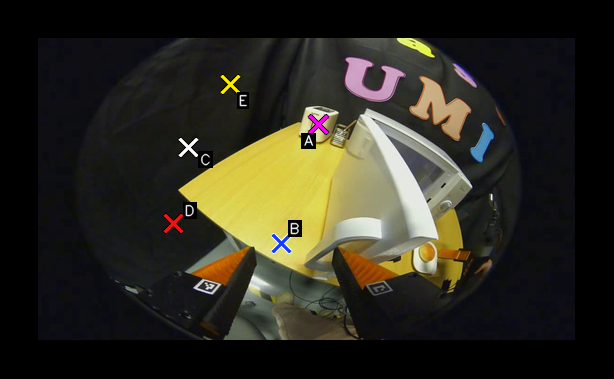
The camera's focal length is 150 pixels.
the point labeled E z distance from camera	368 millimetres
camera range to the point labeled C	388 millimetres
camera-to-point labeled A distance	569 millimetres
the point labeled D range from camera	444 millimetres
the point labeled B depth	278 millimetres
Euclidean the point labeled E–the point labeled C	310 millimetres
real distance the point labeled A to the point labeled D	807 millimetres
